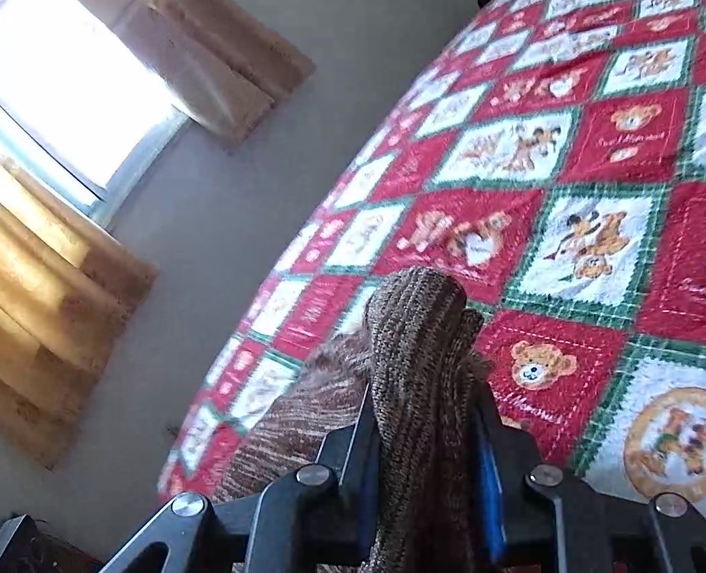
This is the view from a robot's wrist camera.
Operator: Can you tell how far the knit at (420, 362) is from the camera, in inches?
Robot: Approx. 3.9in.
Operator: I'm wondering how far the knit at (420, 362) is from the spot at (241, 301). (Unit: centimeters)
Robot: Approx. 127.5cm.
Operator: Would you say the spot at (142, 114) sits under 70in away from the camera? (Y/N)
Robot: Y.
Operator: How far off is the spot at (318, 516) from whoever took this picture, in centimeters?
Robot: Approx. 7.0cm.
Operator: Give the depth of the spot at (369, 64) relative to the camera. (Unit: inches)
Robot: Approx. 54.8in.
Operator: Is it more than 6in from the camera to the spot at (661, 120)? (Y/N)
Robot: Y.
